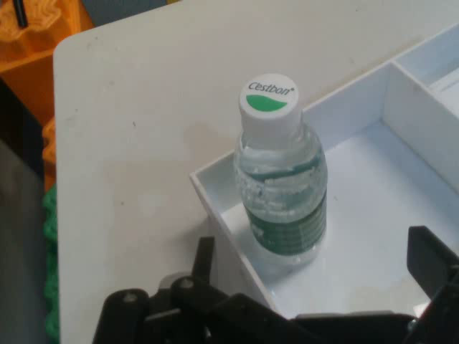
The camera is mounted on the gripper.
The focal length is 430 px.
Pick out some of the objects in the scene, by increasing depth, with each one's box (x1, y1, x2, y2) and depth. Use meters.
clear plastic water bottle: [234, 74, 328, 266], 0.247 m
white divided tray: [191, 26, 459, 317], 0.412 m
orange plastic part: [0, 0, 93, 125], 0.722 m
orange plastic part: [42, 118, 56, 192], 0.735 m

